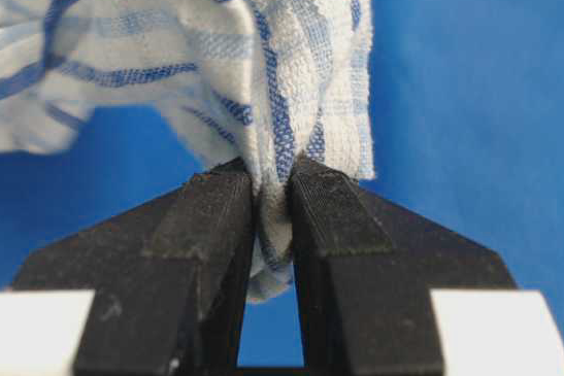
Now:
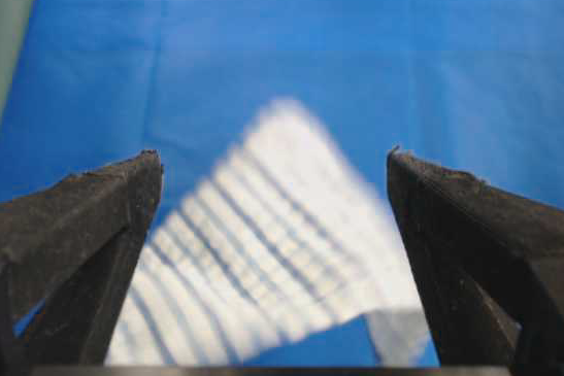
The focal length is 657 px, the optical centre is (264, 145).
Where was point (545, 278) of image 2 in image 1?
on the gripper
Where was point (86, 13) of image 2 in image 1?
out of view
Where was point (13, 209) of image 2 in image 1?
on the gripper
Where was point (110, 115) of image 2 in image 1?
out of view
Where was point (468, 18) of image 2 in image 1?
out of view
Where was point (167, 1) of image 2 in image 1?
out of view
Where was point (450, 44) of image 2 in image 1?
out of view
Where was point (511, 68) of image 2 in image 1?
out of view
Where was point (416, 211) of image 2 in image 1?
on the gripper
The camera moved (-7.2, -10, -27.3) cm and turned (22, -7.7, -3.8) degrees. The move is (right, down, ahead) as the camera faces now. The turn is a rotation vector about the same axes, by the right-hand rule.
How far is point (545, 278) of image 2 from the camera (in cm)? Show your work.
In image 1: it moves with the camera, so can't triangulate
Depth ≈ 8.8 cm
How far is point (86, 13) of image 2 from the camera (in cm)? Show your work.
In image 1: out of view, so can't triangulate
Depth ≈ 69.9 cm
